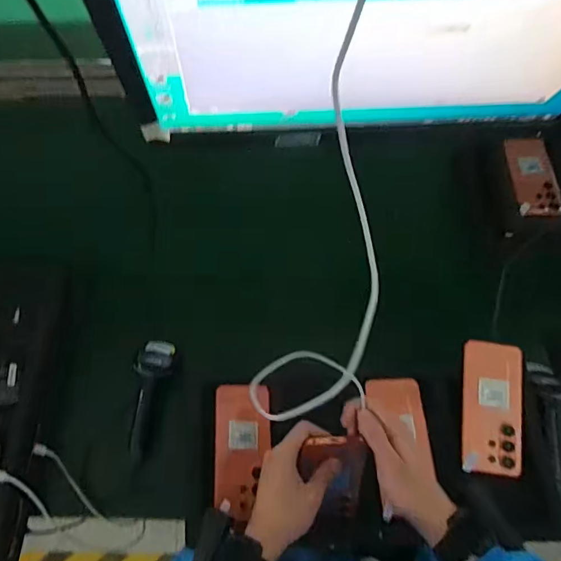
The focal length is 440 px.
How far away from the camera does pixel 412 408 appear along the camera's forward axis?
0.68 metres

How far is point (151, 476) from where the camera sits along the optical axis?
718 millimetres

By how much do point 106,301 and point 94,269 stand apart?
62 mm

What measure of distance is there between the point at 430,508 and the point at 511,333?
436 mm

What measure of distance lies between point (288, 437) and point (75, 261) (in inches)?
18.81

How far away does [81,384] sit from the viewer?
748 millimetres

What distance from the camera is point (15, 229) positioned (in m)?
0.72

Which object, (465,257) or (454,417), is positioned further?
(465,257)

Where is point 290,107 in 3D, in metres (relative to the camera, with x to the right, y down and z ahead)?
(0.007, -0.142, 0.352)

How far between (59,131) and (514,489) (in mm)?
862

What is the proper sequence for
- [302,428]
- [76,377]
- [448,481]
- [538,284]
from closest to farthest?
[302,428]
[448,481]
[76,377]
[538,284]

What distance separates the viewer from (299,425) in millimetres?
545

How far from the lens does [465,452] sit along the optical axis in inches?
26.39

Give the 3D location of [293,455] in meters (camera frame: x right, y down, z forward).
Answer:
(0.010, 0.193, 0.530)

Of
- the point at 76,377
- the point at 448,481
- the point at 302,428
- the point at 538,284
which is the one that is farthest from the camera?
the point at 538,284

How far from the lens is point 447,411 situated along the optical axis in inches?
26.87

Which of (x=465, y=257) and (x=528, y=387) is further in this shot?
(x=465, y=257)

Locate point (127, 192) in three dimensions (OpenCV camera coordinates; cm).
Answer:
(-28.5, -16.3, 77.5)

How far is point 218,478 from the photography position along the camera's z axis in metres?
0.64

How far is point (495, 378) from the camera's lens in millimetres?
682

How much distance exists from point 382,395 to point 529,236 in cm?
40.5

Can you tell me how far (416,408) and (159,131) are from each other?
20.75 inches

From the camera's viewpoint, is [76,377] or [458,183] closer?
[76,377]
